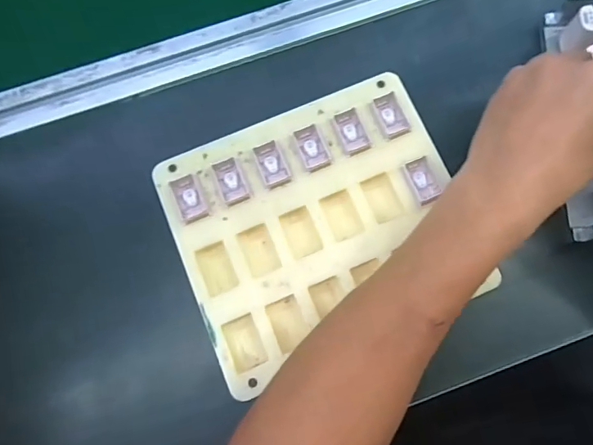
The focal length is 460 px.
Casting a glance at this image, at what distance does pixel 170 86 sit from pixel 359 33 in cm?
16.3

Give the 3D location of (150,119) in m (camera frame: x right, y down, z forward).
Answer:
(-0.126, -0.090, 0.408)

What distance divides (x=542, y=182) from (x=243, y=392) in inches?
8.82

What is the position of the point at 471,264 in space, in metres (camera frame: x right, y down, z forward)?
(0.093, 0.022, 0.239)

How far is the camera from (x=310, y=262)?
32.4cm

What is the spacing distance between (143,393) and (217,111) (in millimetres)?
304

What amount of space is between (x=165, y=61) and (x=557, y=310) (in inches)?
14.42

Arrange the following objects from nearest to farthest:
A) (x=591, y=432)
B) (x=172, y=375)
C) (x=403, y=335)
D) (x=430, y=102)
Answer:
(x=403, y=335)
(x=430, y=102)
(x=591, y=432)
(x=172, y=375)

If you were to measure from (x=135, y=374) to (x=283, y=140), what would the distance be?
308 millimetres

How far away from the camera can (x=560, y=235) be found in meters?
0.342

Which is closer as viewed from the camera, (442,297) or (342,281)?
(442,297)

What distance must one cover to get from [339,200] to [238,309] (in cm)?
10.4

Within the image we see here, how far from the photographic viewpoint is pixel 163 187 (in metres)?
0.340

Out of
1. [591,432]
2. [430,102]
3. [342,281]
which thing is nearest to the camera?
[342,281]

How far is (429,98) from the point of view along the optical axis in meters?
0.368

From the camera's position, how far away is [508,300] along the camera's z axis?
33.3 centimetres

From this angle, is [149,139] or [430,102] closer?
[430,102]

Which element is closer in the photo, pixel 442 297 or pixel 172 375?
pixel 442 297

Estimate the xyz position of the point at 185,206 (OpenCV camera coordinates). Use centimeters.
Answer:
(-8.0, -1.2, 34.0)

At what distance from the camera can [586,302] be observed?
0.329 metres

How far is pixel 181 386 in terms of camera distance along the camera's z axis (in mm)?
527

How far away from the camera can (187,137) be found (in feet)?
1.399

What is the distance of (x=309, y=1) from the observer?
1.301 feet
